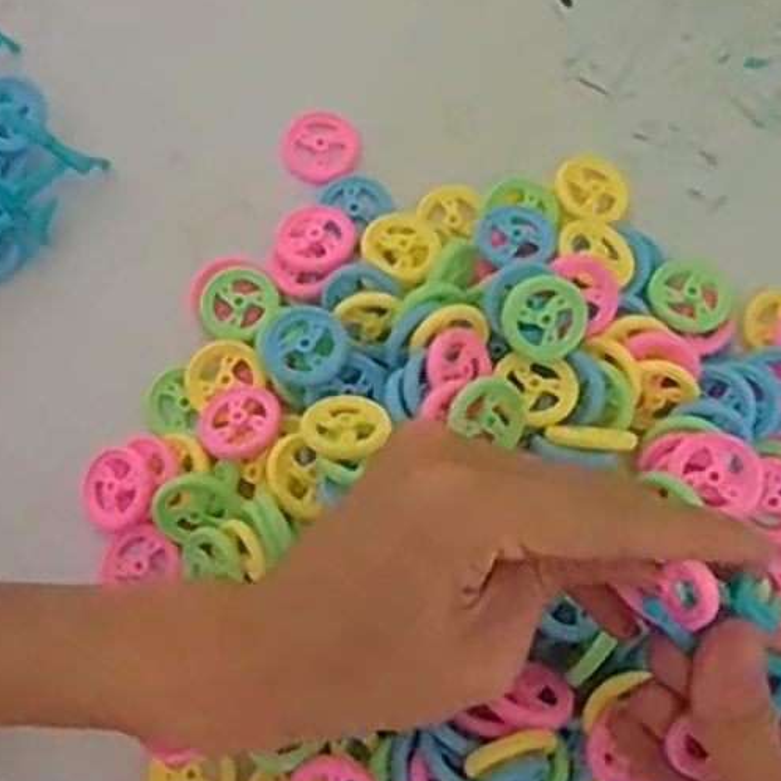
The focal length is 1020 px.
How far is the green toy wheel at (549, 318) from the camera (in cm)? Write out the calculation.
Edge pixels: (544, 273), (544, 363)
Physical size ≈ 3.1 cm
Size in pixels = 363 - 273 = 90 px
Depth = focal length × physical size / size in pixels = 1020 × 3.1 / 90 = 35.1 cm
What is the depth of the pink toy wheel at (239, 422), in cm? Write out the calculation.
Edge pixels: (196, 422), (282, 422)
Physical size ≈ 3.0 cm
Size in pixels = 282 - 196 = 86 px
Depth = focal length × physical size / size in pixels = 1020 × 3.0 / 86 = 35.6 cm
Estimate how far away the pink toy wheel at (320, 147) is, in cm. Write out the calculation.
Edge pixels: (278, 147), (361, 147)
Physical size ≈ 3.2 cm
Size in pixels = 361 - 278 = 83 px
Depth = focal length × physical size / size in pixels = 1020 × 3.2 / 83 = 39.3 cm
